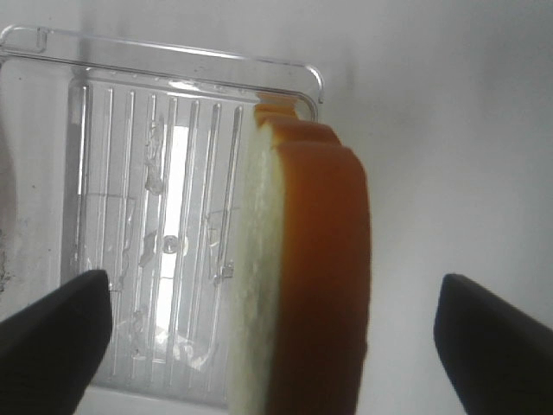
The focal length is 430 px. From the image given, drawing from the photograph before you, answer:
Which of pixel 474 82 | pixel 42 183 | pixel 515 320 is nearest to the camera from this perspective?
pixel 515 320

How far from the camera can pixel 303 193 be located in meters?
0.094

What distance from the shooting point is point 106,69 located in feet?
0.711

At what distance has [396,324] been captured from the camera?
9.09 inches

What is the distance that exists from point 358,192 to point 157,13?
0.525 feet

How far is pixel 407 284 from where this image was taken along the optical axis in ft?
0.742

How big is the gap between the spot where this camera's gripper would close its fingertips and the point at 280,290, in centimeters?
3.2

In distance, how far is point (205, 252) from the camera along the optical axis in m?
0.231

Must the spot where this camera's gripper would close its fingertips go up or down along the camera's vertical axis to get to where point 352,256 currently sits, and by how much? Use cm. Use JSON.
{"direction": "up", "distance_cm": 1.8}

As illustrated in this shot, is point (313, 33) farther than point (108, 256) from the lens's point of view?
No

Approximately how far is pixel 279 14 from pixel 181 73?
5.5 cm

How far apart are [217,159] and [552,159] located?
0.162m

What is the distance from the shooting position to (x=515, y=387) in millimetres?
88

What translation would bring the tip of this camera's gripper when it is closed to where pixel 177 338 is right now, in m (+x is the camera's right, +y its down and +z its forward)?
(-0.055, 0.050, 0.122)

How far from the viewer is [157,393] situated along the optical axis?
250 millimetres

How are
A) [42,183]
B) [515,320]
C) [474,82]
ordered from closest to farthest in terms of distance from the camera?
1. [515,320]
2. [474,82]
3. [42,183]

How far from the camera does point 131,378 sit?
0.819 feet

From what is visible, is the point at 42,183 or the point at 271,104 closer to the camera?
the point at 271,104

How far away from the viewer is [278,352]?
91 millimetres

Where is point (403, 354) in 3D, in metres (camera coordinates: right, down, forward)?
(0.068, 0.087, 0.234)

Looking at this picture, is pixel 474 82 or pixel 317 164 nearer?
pixel 317 164

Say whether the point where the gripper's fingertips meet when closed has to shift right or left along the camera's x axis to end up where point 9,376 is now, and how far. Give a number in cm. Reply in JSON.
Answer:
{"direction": "left", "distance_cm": 4.6}

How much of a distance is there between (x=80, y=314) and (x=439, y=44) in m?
0.185

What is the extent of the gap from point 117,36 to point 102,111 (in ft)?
0.122

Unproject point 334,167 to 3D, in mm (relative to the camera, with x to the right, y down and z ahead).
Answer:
(13, -6, 99)

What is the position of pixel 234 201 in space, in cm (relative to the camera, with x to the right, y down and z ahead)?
(-2.2, 0.4, 22.5)

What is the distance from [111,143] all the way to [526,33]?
205mm
